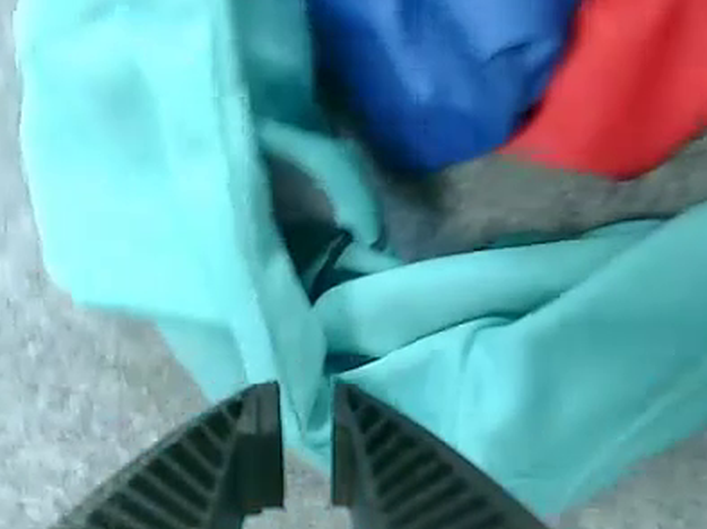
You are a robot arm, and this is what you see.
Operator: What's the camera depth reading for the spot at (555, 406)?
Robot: approximately 20.2 cm
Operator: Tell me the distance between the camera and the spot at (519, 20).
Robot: approximately 17.6 cm
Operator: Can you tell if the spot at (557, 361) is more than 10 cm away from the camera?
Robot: yes
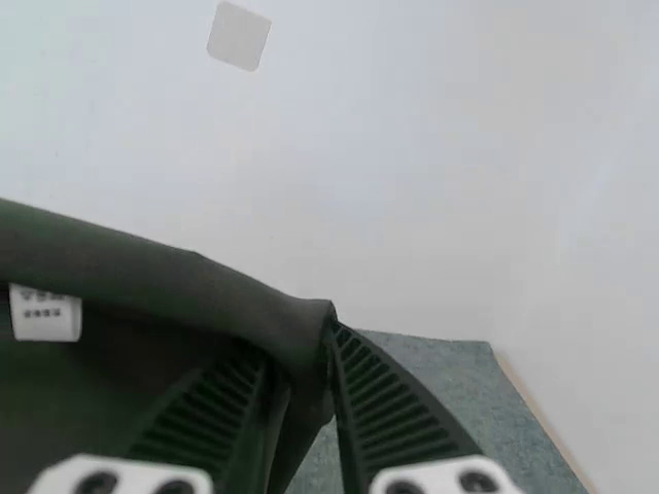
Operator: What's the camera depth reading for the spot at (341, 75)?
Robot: approximately 54.4 cm
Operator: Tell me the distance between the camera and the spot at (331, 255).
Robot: approximately 64.9 cm
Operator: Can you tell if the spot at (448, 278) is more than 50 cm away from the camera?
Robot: yes
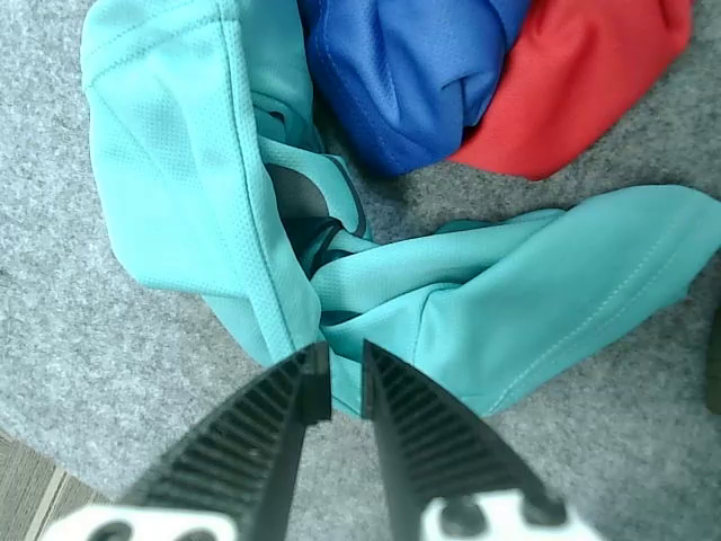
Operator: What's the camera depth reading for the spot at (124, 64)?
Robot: approximately 16.1 cm
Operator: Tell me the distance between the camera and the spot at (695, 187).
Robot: approximately 19.3 cm
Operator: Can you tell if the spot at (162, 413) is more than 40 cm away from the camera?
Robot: no
